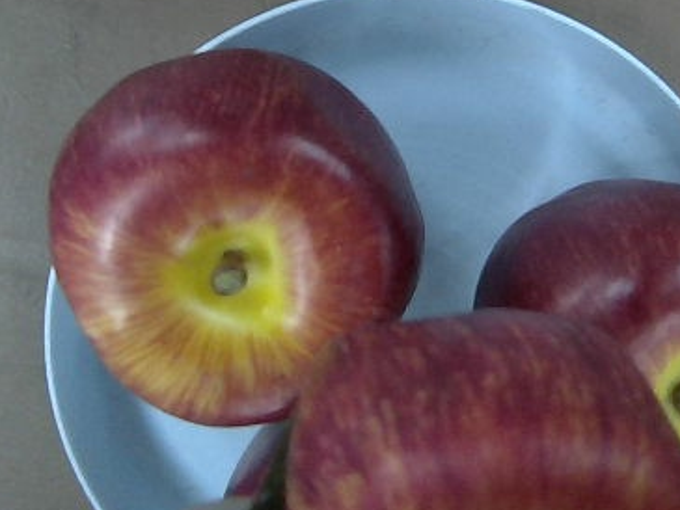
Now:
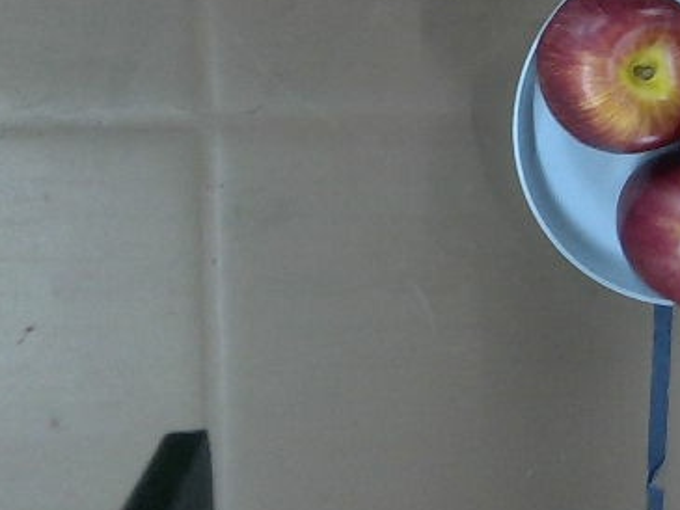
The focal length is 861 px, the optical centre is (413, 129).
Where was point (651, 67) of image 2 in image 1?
[248, 264]
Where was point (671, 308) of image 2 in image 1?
out of view
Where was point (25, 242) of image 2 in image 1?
out of view
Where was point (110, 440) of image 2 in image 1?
out of view
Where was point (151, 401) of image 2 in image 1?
out of view
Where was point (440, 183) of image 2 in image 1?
out of view
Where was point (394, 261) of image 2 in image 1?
out of view
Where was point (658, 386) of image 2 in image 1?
out of view
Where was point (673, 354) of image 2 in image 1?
out of view
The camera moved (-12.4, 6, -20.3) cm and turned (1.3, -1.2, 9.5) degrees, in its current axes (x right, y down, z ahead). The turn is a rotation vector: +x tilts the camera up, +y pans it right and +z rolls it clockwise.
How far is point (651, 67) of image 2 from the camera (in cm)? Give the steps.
Same point in image 1: (248, 264)
Lens distortion: small
Corrected for the turn = (248, 264) rotated by (-1.3, 1.2, -9.5) degrees = (292, 307)
Shift in x = 292 - 651 = -359 px
Pixels from centre = 292 - 413 = -121 px
Depth = (focal length · move right - pixels from centre · move ahead) / shift = (861 · (-12.4) - (-121) · (-20.3)) / (-359) = (-10676.4 - 2456.3) / (-359) = -13132.7 / (-359) = 36.6 cm
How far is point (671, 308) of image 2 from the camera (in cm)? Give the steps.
Same point in image 1: out of view, so can't triangulate
Depth by eye ≈ 45.1 cm
